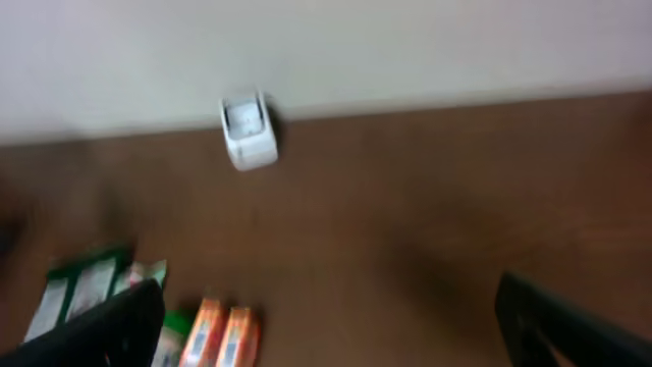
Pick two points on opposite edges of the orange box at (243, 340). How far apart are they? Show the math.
Real span: about 4.4 cm
Endpoints: (224, 335), (257, 344)
Span in the image = sqrt((257 - 224)^2 + (344 - 335)^2) = 34 px
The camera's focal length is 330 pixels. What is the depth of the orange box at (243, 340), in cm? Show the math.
Depth = focal length * real span / span in the image = 330 * 4.4 / 34 = 42.7 cm
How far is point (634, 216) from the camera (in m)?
0.470
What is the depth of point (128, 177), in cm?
68.9
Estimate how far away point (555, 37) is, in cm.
56.6
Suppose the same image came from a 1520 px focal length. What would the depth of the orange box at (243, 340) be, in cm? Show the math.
Depth = focal length * real span / span in the image = 1520 * 4.4 / 34 = 196.7 cm
